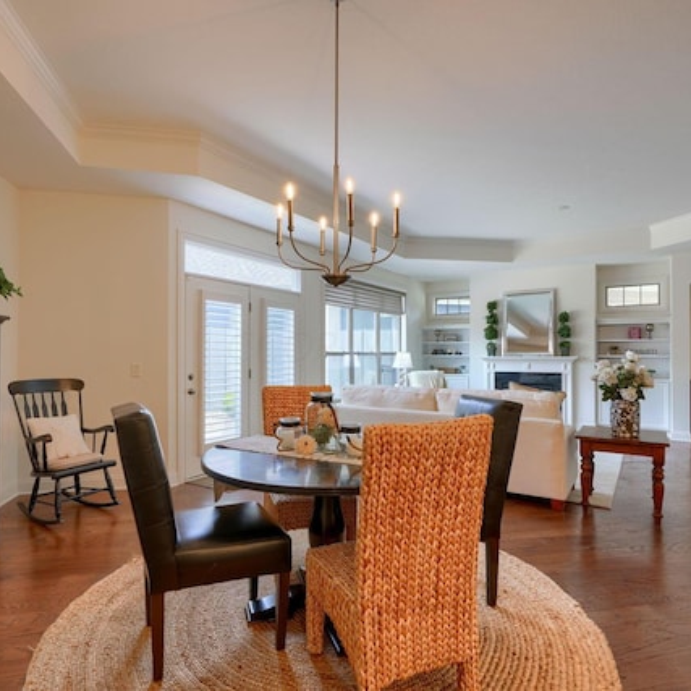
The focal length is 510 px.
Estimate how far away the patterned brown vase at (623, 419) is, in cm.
386.3
